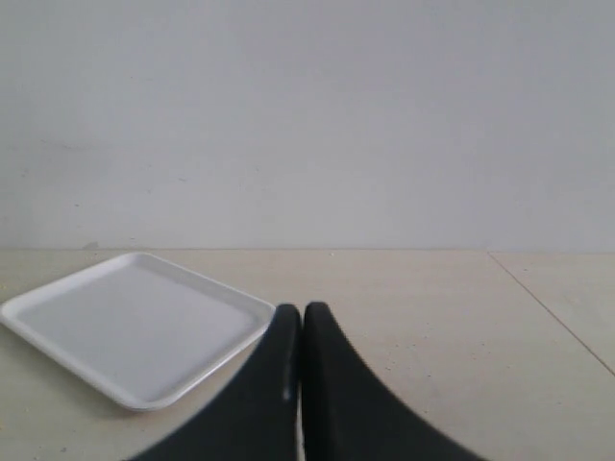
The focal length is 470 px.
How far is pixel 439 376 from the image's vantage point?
1.508ft

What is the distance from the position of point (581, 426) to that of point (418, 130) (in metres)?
0.399

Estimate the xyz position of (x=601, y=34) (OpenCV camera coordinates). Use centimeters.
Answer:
(39.3, -23.4, 63.3)

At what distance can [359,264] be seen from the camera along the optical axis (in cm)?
67.9

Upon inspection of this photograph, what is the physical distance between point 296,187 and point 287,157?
0.048 m

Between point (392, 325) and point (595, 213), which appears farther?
point (595, 213)

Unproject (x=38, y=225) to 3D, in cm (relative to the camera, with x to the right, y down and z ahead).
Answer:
(-36.9, 2.1, 66.3)

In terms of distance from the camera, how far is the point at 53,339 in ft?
1.578

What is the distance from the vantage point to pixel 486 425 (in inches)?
15.88

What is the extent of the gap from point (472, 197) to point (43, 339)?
583mm

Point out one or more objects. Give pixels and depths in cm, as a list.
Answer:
- tray (135, 327): 50.6 cm

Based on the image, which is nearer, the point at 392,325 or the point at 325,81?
the point at 392,325

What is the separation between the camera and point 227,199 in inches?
26.61

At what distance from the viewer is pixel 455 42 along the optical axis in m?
0.620

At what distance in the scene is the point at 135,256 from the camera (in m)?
0.645

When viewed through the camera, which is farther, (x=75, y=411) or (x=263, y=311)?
(x=263, y=311)

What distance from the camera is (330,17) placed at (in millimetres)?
593

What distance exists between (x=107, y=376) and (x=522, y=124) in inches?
23.86
